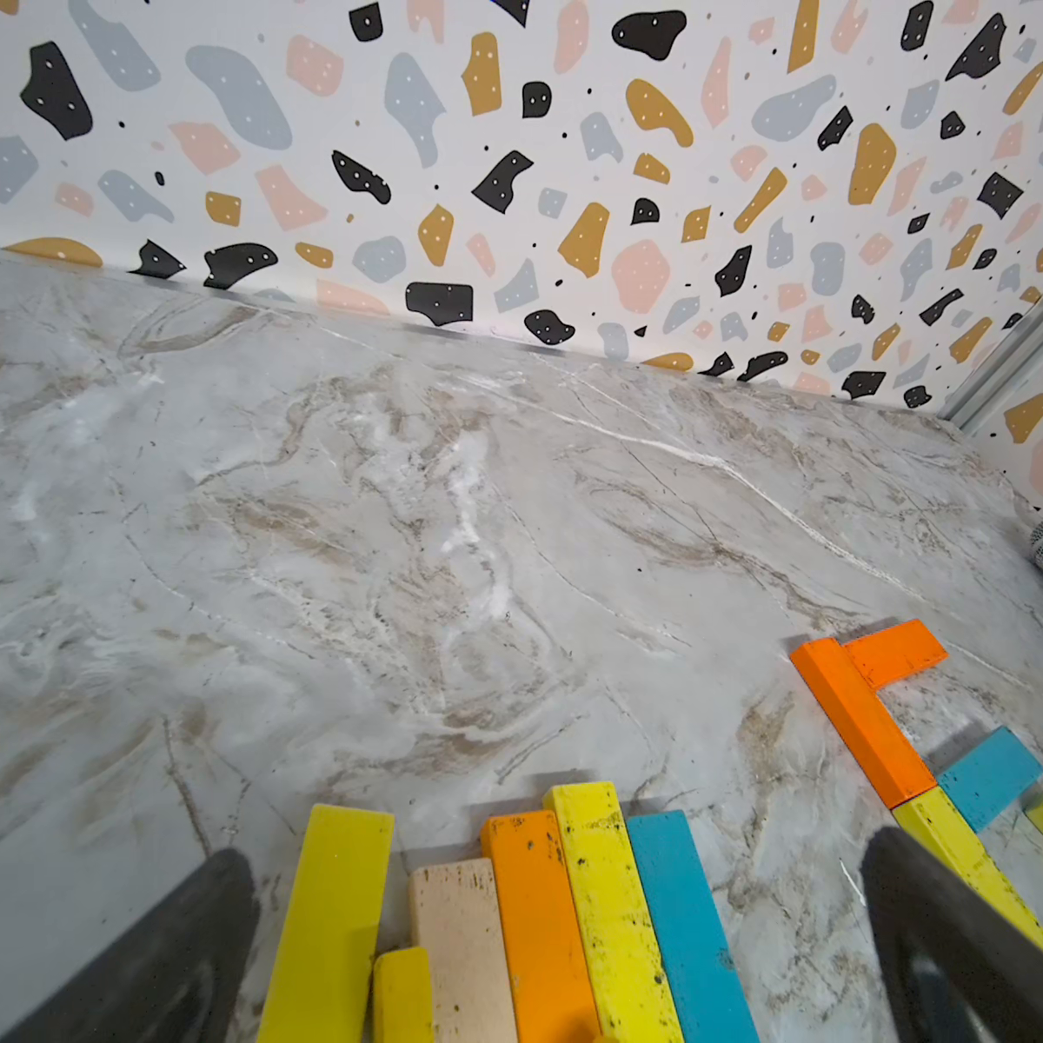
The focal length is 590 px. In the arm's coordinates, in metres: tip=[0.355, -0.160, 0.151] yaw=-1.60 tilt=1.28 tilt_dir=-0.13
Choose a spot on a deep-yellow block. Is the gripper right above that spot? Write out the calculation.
Deep-yellow block: pixel (329, 936)
Where the gripper would land: (414, 1008)
Gap right in the picture ~ -0.028 m
Gap up in the picture ~ 0.018 m
Picture right, in the arm's axes = (cos(yaw), sin(yaw)) = (cos(-1.60), sin(-1.60)) = (-0.029, -1.000)
Picture up, in the arm's axes = (-sin(yaw), cos(yaw)) = (1.000, -0.029)
Move = gap right * picture right + gap up * picture up = -0.028 * (-0.029, -1.000) + 0.018 * (1.000, -0.029) = (0.019, 0.027) m
Target = tip + move = (0.355, -0.160) + (0.019, 0.027) = (0.374, -0.133) m
Length of the move = sqrt(0.019**2 + 0.027**2) = 0.033 m
Lined up (within 0.02 m)? 0.033 >= 0.02, so no
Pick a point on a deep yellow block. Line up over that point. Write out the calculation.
Deep yellow block: pixel (926, 816)
Where the gripper would land: (414, 1008)
Gap right in the picture ~ 0.251 m
Gap up in the picture ~ 0.087 m
Picture right, in the arm's axes = (cos(yaw), sin(yaw)) = (cos(-1.60), sin(-1.60)) = (-0.029, -1.000)
Picture up, in the arm's axes = (-sin(yaw), cos(yaw)) = (1.000, -0.029)
Move = gap right * picture right + gap up * picture up = 0.251 * (-0.029, -1.000) + 0.087 * (1.000, -0.029) = (0.080, -0.254) m
Target = tip + move = (0.355, -0.160) + (0.080, -0.254) = (0.435, -0.414) m
Length of the move = sqrt(0.080**2 + (-0.254)**2) = 0.266 m
Lined up before moving (within 0.02 m)? 0.266 >= 0.02, so no
